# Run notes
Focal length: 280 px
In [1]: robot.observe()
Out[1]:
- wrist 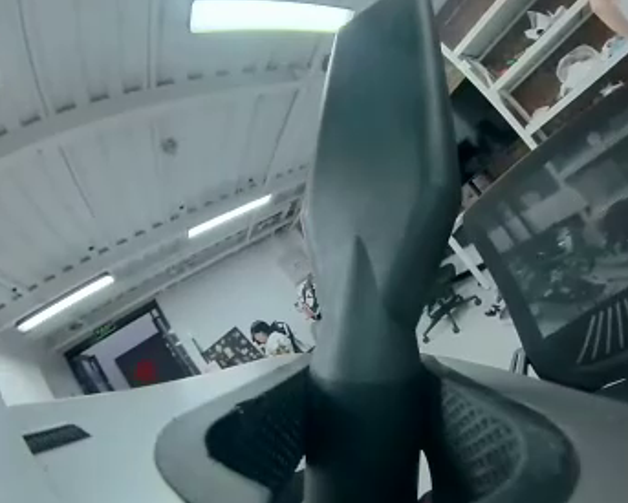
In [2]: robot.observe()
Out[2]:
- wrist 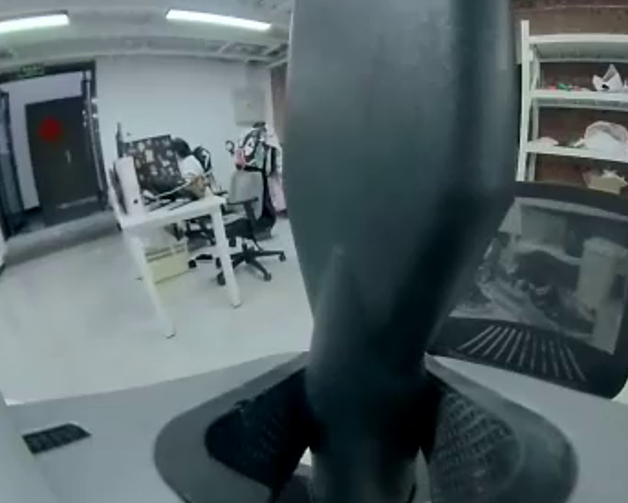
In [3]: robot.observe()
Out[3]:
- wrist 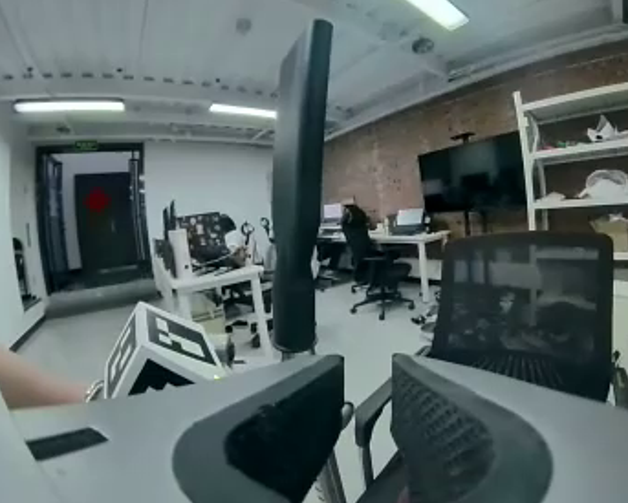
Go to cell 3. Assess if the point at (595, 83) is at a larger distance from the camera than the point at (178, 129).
nope

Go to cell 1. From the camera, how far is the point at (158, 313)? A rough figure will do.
5.2 m

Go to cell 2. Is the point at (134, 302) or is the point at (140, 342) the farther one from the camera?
the point at (134, 302)

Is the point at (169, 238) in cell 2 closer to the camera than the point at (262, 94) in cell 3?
yep

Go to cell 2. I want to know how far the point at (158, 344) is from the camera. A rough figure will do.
1.7 m

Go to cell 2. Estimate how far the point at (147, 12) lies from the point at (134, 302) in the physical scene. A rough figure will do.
3.7 m

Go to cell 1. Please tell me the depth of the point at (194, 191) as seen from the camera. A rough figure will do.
3.6 m

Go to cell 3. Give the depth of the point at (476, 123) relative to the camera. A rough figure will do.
2.8 m

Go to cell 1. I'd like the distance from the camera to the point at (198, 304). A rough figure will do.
5.4 m

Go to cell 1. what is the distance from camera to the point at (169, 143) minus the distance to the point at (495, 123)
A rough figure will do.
0.5 m

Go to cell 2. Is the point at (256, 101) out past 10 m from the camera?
nope

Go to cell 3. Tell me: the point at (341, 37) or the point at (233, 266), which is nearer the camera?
the point at (233, 266)

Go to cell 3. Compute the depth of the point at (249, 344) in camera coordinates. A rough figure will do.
2.6 m

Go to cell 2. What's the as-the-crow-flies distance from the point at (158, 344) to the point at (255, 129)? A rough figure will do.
1.8 m

